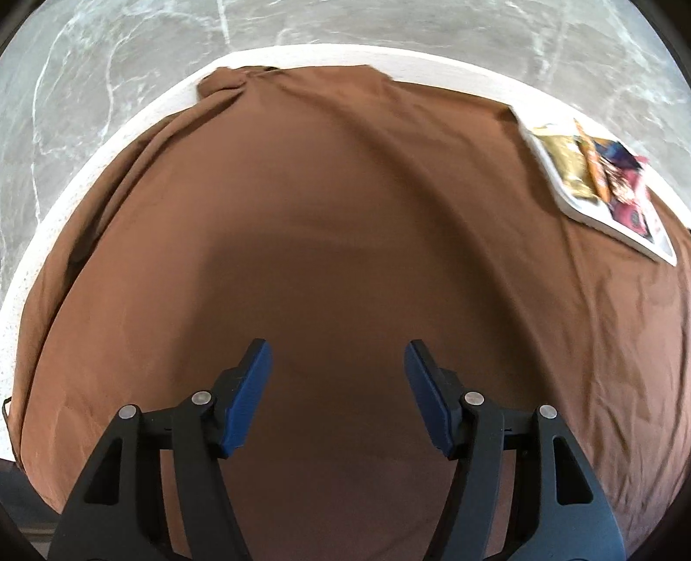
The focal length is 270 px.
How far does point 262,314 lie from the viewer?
13.8 centimetres

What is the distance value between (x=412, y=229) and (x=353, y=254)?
0.04 meters

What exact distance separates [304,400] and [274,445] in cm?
2.8

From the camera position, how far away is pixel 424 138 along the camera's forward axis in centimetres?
22.0

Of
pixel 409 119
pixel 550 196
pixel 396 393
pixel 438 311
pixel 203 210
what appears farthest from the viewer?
pixel 409 119

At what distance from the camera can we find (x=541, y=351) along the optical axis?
0.417 ft

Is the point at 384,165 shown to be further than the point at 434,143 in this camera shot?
No

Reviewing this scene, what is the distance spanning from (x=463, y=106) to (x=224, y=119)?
28.9 centimetres

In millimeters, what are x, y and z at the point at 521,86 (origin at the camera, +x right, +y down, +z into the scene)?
(243, -263, 233)

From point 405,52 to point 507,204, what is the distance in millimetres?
250

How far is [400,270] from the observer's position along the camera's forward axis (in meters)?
0.15

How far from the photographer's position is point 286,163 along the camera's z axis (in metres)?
0.20

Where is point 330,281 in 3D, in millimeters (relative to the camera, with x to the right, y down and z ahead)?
(-8, 1, 148)

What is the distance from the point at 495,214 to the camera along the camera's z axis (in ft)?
0.58

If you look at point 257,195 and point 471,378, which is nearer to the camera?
point 471,378

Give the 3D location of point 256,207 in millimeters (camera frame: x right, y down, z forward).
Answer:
(-61, -50, 174)

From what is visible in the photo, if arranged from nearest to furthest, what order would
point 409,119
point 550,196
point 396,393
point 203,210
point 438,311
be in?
point 396,393, point 438,311, point 203,210, point 550,196, point 409,119

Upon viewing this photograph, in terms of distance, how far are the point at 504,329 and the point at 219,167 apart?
244mm

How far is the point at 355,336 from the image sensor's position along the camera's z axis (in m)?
0.13

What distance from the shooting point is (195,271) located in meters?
0.15

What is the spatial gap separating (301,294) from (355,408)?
6.6 centimetres

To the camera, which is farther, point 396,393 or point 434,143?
point 434,143

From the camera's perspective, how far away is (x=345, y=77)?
270 millimetres
